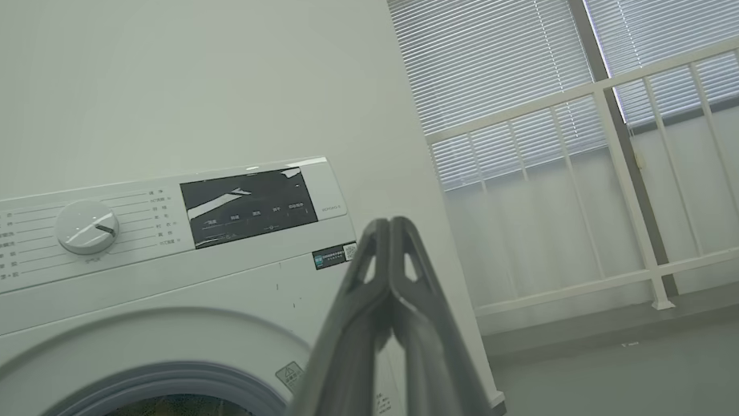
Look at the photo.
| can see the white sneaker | NO |
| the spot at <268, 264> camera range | 501 mm |
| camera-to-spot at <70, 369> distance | 412 mm |
